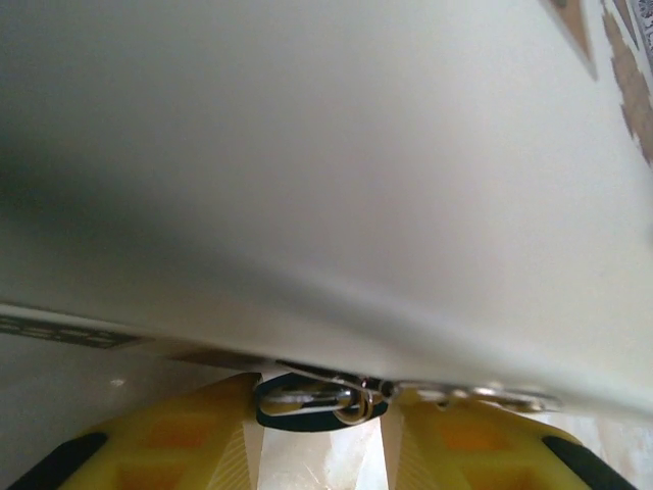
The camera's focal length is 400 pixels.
Between the spot at pixel (504, 470) and the spot at pixel (130, 373), the one closer to the camera is the spot at pixel (504, 470).
Between the spot at pixel (131, 475) and the padlock near (311, 398), the one closer to the camera is the spot at pixel (131, 475).
Between the spot at pixel (314, 405) and the spot at pixel (518, 449), the one closer to the camera is the spot at pixel (518, 449).
